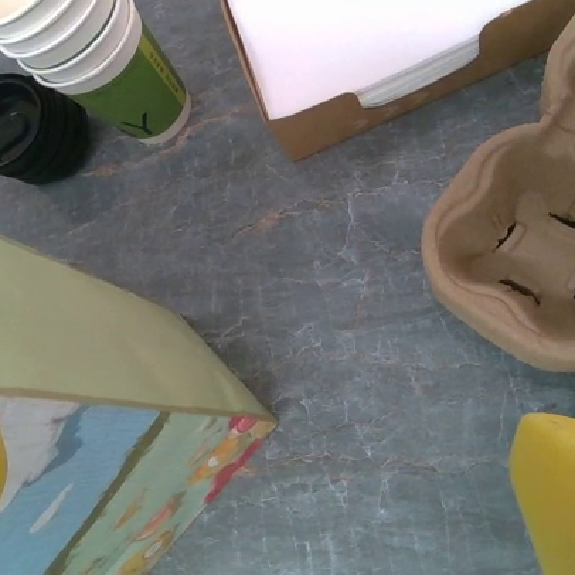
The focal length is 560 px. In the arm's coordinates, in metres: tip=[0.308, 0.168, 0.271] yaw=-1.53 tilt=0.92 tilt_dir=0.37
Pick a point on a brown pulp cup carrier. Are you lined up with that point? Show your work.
Brown pulp cup carrier: pixel (562, 238)
Where the gripper would land if lowered straight down: (433, 457)
Offset right in the image ≈ 0.083 m
Offset up in the image ≈ 0.107 m
Image right, in the arm's axes = (cos(yaw), sin(yaw)) = (cos(-1.53), sin(-1.53)) = (0.041, -0.999)
Image up, in the arm's axes = (-sin(yaw), cos(yaw)) = (0.999, 0.041)
Move = offset right * image right + offset up * image up = 0.083 * (0.041, -0.999) + 0.107 * (0.999, 0.041) = (0.110, -0.079) m
New position = tip + move = (0.308, 0.168) + (0.110, -0.079) = (0.418, 0.089) m
Length of the move = sqrt(0.110^2 + (-0.079)^2) = 0.135 m
Lined up (within 0.02 m)? 0.135 >= 0.02, so no
